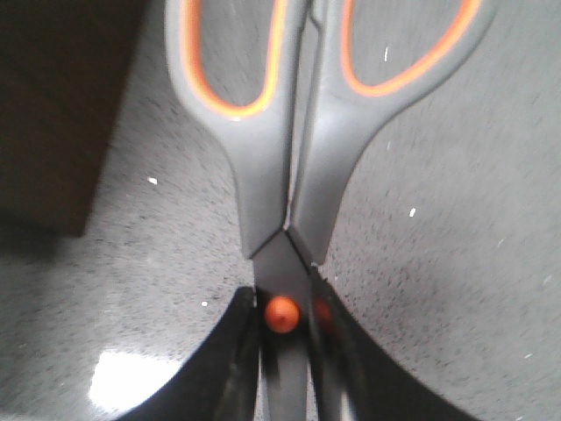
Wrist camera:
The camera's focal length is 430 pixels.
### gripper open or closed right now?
Looks closed, or nearly so.

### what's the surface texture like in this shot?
It's a grey surface scattered with small pale specks.

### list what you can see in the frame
Grey scissors with orange-lined handles, dark gripper fingertips, a dark brown object at the left edge, and a speckled grey surface with a bright glare patch.

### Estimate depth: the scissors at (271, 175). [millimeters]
106

